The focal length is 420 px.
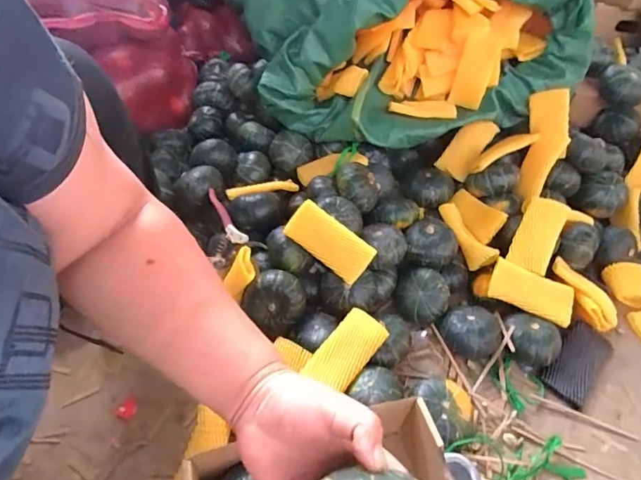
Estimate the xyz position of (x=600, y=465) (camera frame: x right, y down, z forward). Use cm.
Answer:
(40.0, 32.2, 59.6)

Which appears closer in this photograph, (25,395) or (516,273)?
(25,395)

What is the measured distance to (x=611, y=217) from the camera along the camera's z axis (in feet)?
2.980

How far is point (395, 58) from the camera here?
927 mm

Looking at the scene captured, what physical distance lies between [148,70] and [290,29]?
359 millimetres

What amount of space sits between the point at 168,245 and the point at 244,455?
0.159 m

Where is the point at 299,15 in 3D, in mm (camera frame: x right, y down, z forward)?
(-41, -440, 834)

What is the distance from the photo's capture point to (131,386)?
2.137ft

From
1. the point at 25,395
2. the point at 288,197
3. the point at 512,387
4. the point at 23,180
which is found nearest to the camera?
the point at 25,395

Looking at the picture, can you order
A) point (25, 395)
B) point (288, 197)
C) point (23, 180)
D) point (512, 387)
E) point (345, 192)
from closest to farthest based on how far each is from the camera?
point (25, 395) < point (23, 180) < point (512, 387) < point (345, 192) < point (288, 197)

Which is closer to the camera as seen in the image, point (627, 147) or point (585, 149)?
point (585, 149)

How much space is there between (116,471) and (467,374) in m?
0.533

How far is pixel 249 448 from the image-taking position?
0.286 meters

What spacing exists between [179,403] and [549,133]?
2.742 feet

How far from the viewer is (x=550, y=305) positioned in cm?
70.2

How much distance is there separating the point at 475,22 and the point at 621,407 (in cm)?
74.9

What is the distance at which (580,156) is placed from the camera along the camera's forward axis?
865mm

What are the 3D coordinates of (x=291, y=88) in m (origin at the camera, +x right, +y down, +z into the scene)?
(-0.057, -0.303, 0.851)

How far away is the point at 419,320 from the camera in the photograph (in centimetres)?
73.4

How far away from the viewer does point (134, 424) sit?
24.26 inches

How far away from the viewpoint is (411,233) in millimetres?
786

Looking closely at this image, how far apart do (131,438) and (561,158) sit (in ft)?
3.047

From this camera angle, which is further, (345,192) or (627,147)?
(627,147)
